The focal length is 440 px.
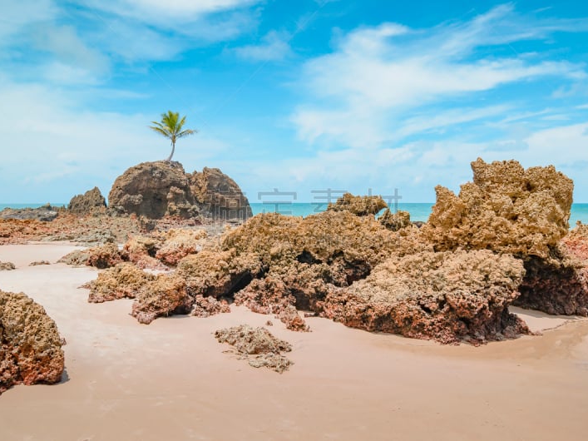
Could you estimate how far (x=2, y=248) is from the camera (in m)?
14.0

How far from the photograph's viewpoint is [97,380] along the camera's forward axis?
4.31 metres

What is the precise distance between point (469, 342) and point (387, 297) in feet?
4.27

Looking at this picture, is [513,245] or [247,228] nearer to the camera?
[513,245]

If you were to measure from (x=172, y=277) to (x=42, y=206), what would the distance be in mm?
25029

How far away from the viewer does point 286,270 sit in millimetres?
8153

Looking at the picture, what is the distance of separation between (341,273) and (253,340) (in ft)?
10.7

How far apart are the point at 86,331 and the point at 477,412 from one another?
4.70m

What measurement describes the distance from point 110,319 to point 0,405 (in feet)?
8.72

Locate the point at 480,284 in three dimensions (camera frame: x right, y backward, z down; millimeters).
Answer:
(2757, -6383, 943)

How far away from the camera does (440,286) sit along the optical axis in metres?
6.51

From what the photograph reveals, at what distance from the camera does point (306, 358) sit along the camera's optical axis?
17.5 ft

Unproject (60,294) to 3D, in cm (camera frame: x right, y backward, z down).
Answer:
(-388, -731, 123)

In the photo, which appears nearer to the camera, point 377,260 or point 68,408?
point 68,408

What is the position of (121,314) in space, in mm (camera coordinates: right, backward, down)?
(-2605, -6609, 1411)

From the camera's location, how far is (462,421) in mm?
3863

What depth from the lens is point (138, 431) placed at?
344 centimetres

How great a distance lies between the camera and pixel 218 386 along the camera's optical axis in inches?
171

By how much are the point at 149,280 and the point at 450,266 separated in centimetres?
517

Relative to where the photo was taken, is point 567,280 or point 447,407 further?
point 567,280

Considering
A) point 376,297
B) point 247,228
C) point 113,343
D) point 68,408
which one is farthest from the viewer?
point 247,228

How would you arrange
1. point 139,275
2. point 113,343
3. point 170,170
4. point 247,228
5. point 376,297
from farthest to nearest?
point 170,170 > point 247,228 > point 139,275 > point 376,297 > point 113,343

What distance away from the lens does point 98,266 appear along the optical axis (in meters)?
10.4
